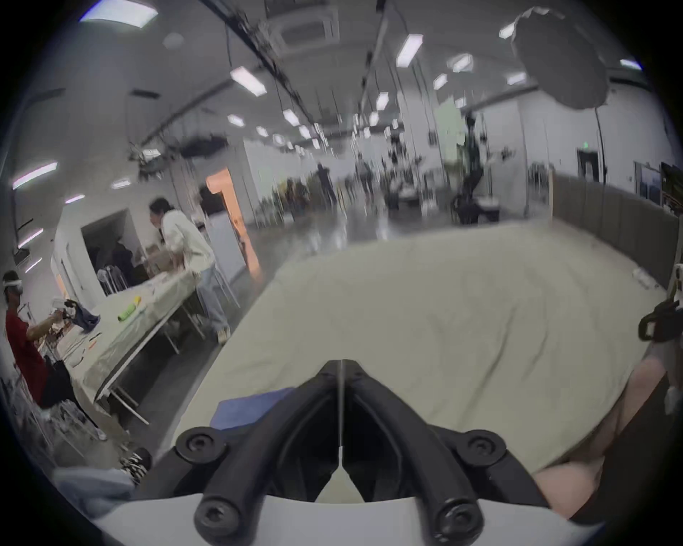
closest between the spot at (297, 281) and the spot at (260, 390) ... spot at (260, 390)
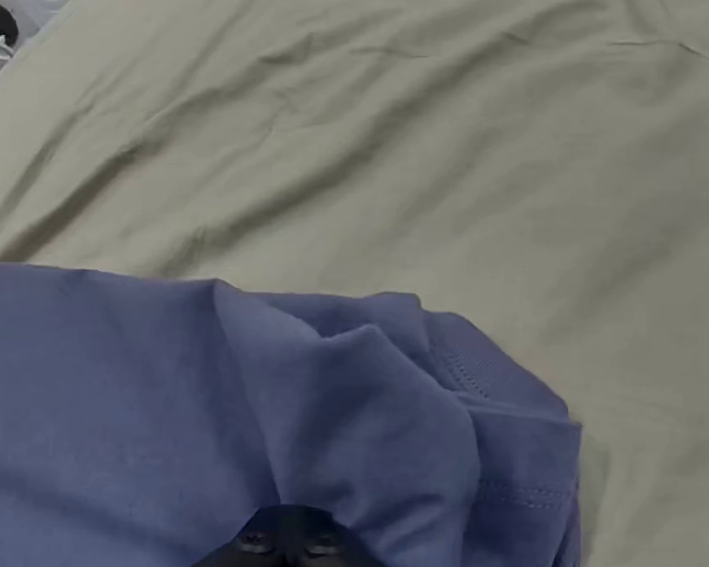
closest between the spot at (561, 242) and the spot at (491, 551) ... spot at (491, 551)
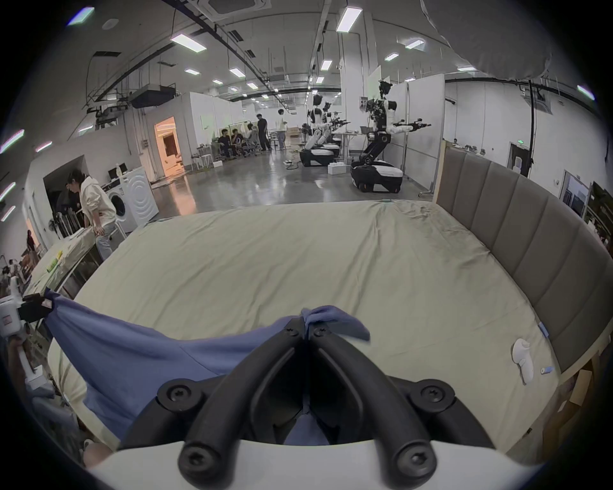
closest between the spot at (207, 304) and the spot at (223, 107) ... spot at (207, 304)
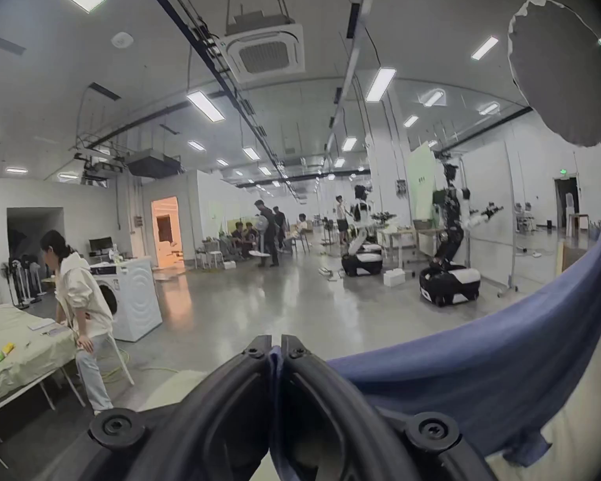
closest between the spot at (134, 371) and the spot at (195, 122) ... spot at (134, 371)
